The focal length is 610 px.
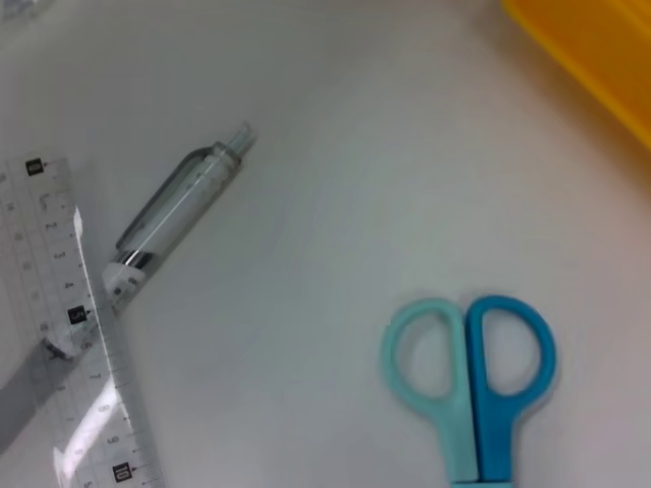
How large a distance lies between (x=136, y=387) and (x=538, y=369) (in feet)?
0.408

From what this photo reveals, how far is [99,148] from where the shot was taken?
215 mm

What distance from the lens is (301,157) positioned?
211 millimetres

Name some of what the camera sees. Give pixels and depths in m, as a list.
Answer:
- scissor handles (474, 356): 0.186 m
- ruler (86, 407): 0.192 m
- pen (173, 218): 0.202 m
- bin (600, 52): 0.171 m

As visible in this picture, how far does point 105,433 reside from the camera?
19.0 cm

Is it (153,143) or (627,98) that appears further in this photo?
(153,143)

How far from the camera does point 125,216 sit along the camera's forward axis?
20.9 cm

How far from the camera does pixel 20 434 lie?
0.633ft

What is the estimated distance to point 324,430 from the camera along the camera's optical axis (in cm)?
19.0

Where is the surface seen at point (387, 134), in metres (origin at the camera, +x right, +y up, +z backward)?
(0.019, 0.038, -0.211)

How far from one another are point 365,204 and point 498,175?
45 millimetres

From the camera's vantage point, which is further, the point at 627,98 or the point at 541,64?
the point at 541,64

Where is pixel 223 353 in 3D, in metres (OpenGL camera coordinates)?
(-0.035, -0.035, -0.197)

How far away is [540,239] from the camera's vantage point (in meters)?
0.199

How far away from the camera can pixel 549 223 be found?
20.0 centimetres

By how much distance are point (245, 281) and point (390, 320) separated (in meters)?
0.049

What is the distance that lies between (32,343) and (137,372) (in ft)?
0.113
